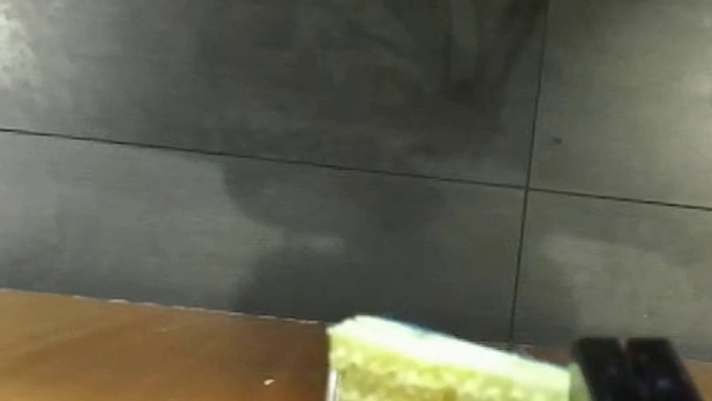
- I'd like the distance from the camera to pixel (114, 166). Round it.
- 112 cm
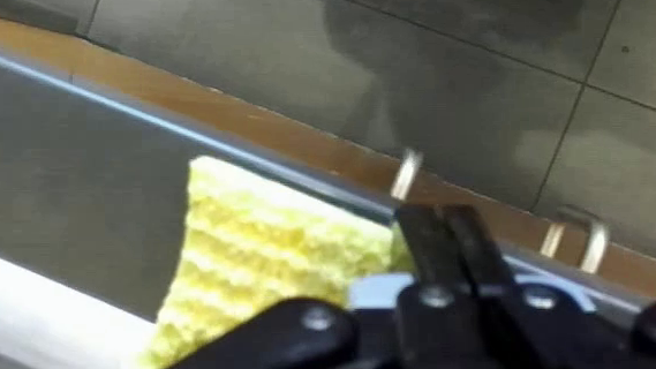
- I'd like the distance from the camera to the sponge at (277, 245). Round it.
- 18 cm
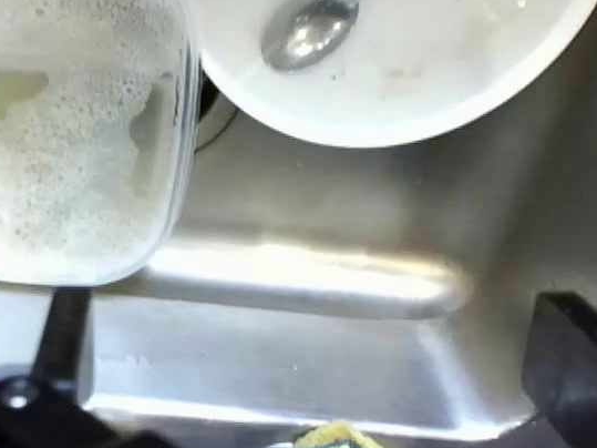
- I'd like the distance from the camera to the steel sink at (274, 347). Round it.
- 49 cm
